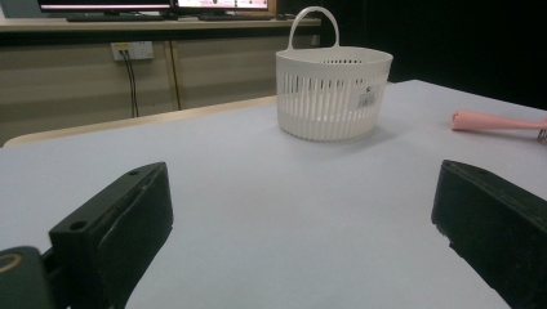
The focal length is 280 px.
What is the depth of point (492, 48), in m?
0.899
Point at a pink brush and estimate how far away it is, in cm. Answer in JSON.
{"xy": [467, 120], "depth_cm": 39.4}
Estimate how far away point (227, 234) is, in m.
0.217
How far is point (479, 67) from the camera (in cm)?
94.7
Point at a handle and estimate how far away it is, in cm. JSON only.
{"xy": [330, 17], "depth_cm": 39.5}
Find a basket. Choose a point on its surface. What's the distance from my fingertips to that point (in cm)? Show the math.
Where the fingertips would meet: pixel (297, 173), depth: about 11.4 cm
Basket: pixel (333, 77), depth: about 31.6 cm
Ahead = object depth - fingertip depth = 31.6 - 11.4 = 20.2 cm
Right of the fingertips: about 5.7 cm
Down from the fingertips: about -9.4 cm
Straight-line distance = sqrt(ahead^2 + right^2 + down^2) = sqrt(20.2^2 + 5.7^2 + (-9.4)^2) = 23.0 cm
